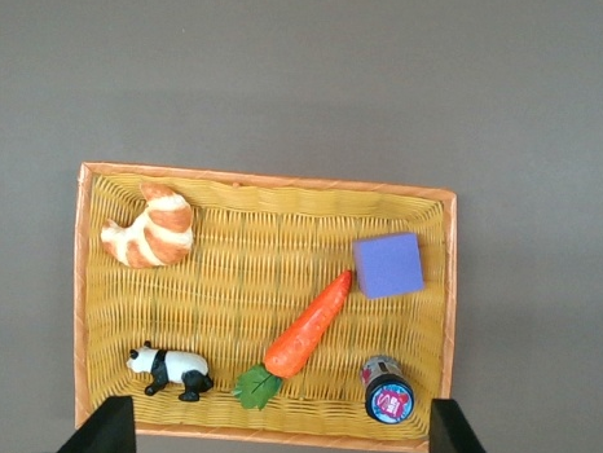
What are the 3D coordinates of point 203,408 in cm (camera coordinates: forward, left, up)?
(55.6, 10.9, -20.3)

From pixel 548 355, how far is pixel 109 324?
513 mm

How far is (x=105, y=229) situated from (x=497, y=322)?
18.10 inches

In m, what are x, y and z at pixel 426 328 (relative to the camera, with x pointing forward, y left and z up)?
(0.545, -0.137, -0.112)

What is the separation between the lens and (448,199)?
518 mm

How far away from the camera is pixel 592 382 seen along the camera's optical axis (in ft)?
1.93

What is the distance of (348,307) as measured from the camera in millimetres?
576

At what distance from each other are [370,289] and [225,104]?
268mm

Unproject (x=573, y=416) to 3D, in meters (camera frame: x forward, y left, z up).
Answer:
(0.590, -0.330, -0.230)

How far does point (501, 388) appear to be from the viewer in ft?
1.93

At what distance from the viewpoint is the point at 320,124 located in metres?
0.58

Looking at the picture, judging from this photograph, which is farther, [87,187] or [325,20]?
[325,20]

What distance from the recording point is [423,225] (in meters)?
0.55

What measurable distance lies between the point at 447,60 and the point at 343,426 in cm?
43.3

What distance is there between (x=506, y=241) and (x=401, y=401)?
0.759ft

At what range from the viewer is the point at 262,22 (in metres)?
0.58

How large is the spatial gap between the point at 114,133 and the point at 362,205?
0.974 feet

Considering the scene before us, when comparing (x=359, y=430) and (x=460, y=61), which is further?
(x=460, y=61)

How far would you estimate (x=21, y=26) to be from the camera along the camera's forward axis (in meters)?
0.58

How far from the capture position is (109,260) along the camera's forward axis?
55.7 cm
